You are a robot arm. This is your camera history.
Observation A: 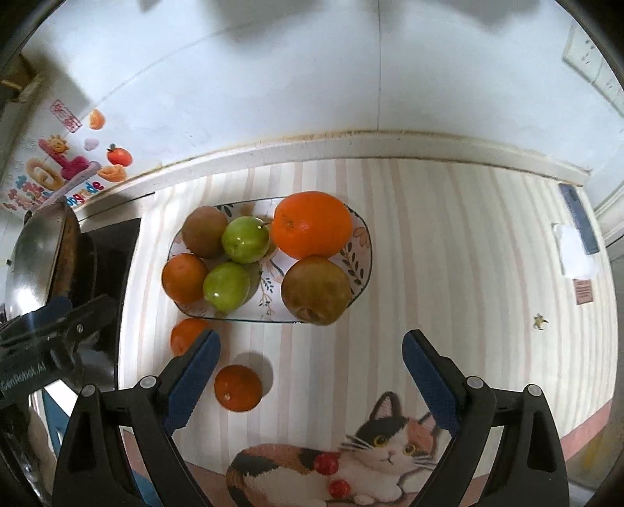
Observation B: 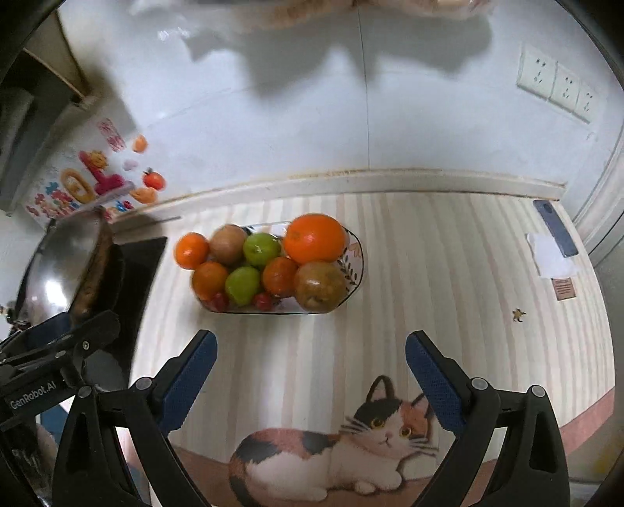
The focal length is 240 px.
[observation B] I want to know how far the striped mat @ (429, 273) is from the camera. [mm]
Around 331 mm.
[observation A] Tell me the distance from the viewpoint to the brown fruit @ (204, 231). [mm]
It's roughly 265 mm from the lens.
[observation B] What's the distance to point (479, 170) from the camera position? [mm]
The camera is 361 mm from point (479, 170).
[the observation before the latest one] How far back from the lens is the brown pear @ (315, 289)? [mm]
Somewhere near 206 mm.
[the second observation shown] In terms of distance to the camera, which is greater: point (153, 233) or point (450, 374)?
Point (153, 233) is the farther one.
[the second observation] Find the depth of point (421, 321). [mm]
Depth: 297 mm.
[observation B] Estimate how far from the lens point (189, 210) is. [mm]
Estimated at 485 mm.
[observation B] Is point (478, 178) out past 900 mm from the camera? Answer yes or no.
No
